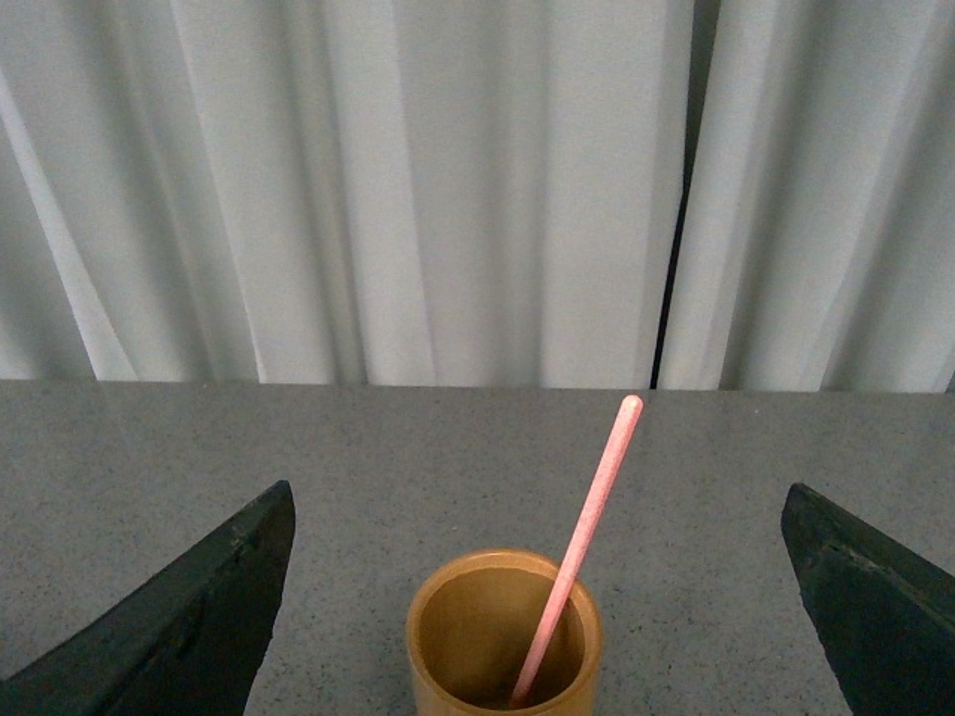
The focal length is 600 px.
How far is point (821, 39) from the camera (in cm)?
49.6
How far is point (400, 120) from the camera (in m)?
0.508
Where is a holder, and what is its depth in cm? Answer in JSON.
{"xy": [505, 634], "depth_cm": 30.2}
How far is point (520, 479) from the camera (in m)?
0.527
